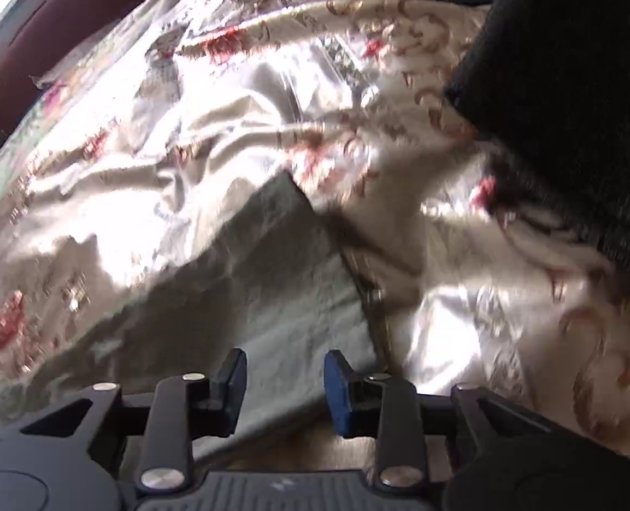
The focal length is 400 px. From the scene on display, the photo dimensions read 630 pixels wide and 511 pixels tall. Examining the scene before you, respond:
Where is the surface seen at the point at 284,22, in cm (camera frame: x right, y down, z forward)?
(-2.6, -23.1, 35.5)

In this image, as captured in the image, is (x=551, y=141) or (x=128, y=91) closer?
(x=551, y=141)

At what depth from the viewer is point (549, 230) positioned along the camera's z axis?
0.159 meters

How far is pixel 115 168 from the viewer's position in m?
0.456

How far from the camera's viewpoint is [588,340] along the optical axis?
12.6 cm

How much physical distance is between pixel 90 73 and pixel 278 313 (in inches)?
34.94

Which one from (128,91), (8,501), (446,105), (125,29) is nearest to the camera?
(8,501)

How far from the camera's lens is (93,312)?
0.320 meters

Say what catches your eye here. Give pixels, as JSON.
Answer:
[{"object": "black knitted garment", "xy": [616, 104]}]

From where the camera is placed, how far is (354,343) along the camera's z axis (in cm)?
18.0

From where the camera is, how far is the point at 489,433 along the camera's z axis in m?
0.067

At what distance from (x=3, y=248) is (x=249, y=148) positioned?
55.3 cm

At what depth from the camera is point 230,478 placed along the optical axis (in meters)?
0.054

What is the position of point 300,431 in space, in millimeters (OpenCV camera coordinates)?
(-5, 76, 165)

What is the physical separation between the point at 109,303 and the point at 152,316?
0.086 m

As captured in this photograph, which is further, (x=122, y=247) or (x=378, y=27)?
(x=122, y=247)

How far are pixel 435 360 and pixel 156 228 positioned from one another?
27.0cm

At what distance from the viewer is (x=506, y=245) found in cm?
16.6
